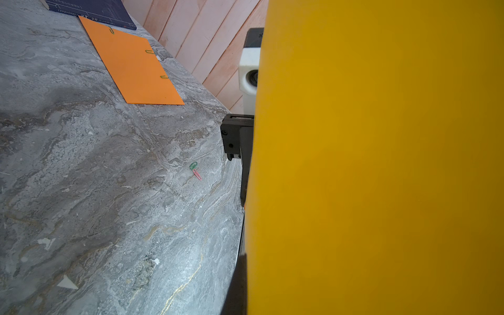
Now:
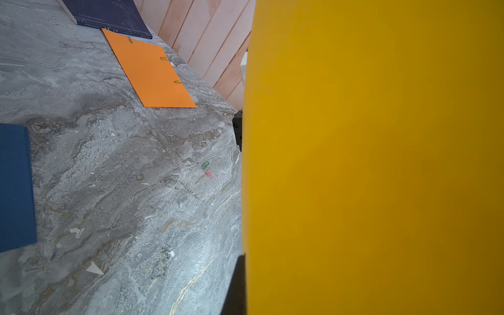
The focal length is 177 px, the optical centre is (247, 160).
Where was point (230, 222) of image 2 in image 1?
[219, 225]
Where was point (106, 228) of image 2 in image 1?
[81, 237]
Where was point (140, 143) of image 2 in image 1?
[122, 142]
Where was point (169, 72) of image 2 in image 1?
[155, 66]
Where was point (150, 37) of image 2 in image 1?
[134, 28]
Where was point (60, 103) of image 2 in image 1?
[28, 97]
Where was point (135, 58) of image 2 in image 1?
[117, 50]
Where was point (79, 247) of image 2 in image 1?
[49, 260]
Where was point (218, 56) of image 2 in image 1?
[207, 51]
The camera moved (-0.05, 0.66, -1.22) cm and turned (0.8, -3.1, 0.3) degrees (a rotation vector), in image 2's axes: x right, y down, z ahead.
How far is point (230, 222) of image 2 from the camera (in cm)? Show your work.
In image 1: (219, 225)
Lens distortion: small
Corrected for the turn = (219, 225) rotated by (-0.8, 3.1, -0.3) degrees = (229, 227)
Disparity in y = 227 − 222 = 5 px, too small to triangulate
Estimated depth ≈ 39.1 cm
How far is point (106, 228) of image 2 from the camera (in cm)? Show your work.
In image 1: (81, 237)
Lens distortion: small, but non-square pixels can throw off triangulation
Estimated depth ≈ 23.8 cm
